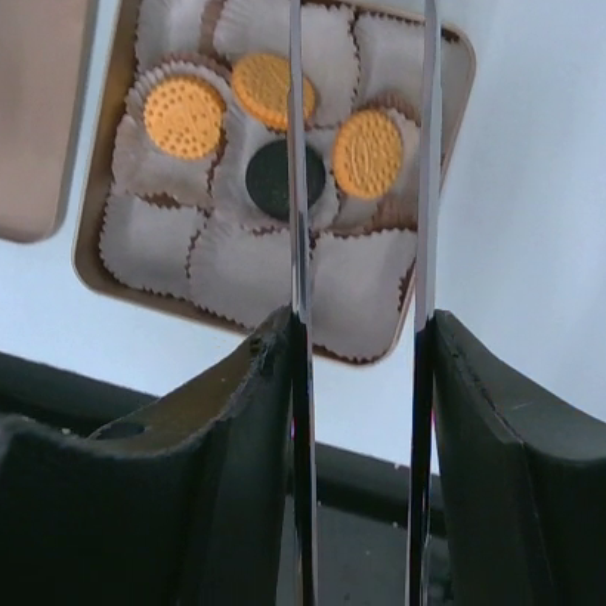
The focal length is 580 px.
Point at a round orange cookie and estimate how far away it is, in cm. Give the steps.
Position in the image: (367, 148)
Opposite edges: (368, 111), (368, 198)
Apparent span = 198 - 111 = 87 px
Real span ≈ 4.7 cm
Depth = focal length * real span / apparent span = 580 * 4.7 / 87 = 31.3 cm
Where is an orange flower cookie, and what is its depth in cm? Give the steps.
Position in the image: (182, 114)
Opposite edges: (177, 156), (188, 76)
Apparent span = sqrt((188 - 177)^2 + (156 - 76)^2) = 81 px
Real span ≈ 4.7 cm
Depth = focal length * real span / apparent span = 580 * 4.7 / 81 = 33.7 cm
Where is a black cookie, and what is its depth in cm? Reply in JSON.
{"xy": [268, 173], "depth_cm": 33.8}
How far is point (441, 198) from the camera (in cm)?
34.7
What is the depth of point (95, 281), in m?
0.322
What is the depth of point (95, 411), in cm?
39.3
